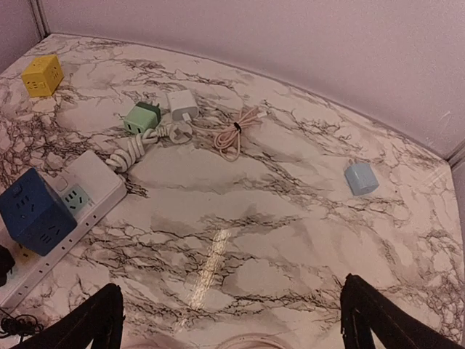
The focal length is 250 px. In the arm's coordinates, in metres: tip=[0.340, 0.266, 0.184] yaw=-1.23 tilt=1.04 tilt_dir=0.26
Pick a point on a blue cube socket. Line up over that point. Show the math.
Blue cube socket: at (362, 181)
Where the gripper would land: (207, 312)
Error right in the picture ≈ 0.220 m
Error up in the picture ≈ 0.162 m
Picture right, in the arm's axes = (cos(yaw), sin(yaw)) = (cos(-1.23), sin(-1.23)) = (0.334, -0.942)
Picture up, in the arm's axes = (-sin(yaw), cos(yaw)) = (0.942, 0.334)
Move = error right × picture right + error up × picture up = 0.220 × (0.334, -0.942) + 0.162 × (0.942, 0.334) = (0.226, -0.153) m
Target = tip + move = (0.340, 0.266) + (0.226, -0.153) = (0.566, 0.113) m
Length of the move = √(0.226² + (-0.153)²) = 0.273 m
Lined up before the move (within 0.02 m)? 0.273 ≥ 0.02, so no
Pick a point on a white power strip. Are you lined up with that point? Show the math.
White power strip: at (104, 187)
Where the gripper would land: (207, 312)
Error right in the picture ≈ -0.127 m
Error up in the picture ≈ 0.130 m
Picture right, in the arm's axes = (cos(yaw), sin(yaw)) = (cos(-1.23), sin(-1.23)) = (0.334, -0.942)
Picture up, in the arm's axes = (-sin(yaw), cos(yaw)) = (0.942, 0.334)
Move = error right × picture right + error up × picture up = -0.127 × (0.334, -0.942) + 0.130 × (0.942, 0.334) = (0.080, 0.163) m
Target = tip + move = (0.340, 0.266) + (0.080, 0.163) = (0.420, 0.429) m
Length of the move = √(0.080² + 0.163²) = 0.182 m
Lined up (within 0.02 m)? 0.182 ≥ 0.02, so no
